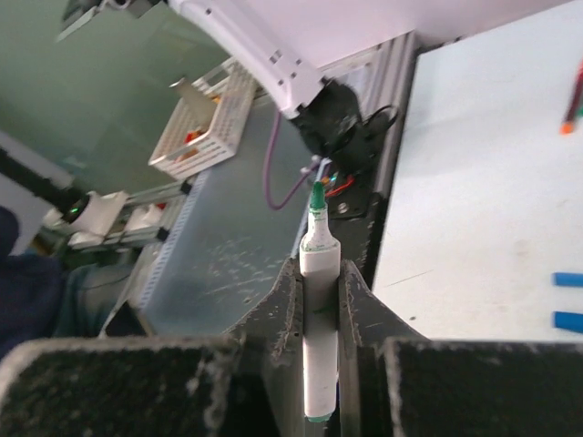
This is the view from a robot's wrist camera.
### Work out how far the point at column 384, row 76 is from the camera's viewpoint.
69.0 centimetres

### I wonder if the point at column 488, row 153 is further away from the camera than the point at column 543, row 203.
Yes

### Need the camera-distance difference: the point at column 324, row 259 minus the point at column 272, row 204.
-57.1 centimetres

